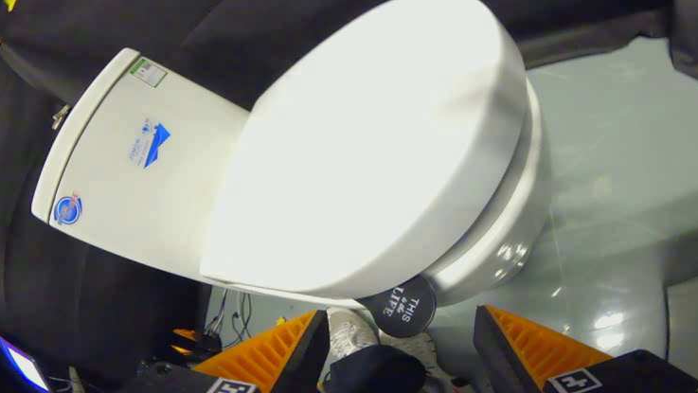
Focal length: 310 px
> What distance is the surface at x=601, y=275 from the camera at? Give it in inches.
approx. 10.5in
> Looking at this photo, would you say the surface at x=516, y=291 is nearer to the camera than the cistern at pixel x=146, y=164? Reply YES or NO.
YES
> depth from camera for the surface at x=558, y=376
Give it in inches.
approx. 2.3in
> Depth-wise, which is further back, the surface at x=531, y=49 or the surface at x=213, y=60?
the surface at x=213, y=60
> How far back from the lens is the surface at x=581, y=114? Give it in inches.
approx. 14.1in
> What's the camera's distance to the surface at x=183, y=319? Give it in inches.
approx. 42.8in
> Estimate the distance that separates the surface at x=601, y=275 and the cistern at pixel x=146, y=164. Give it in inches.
approx. 25.3in
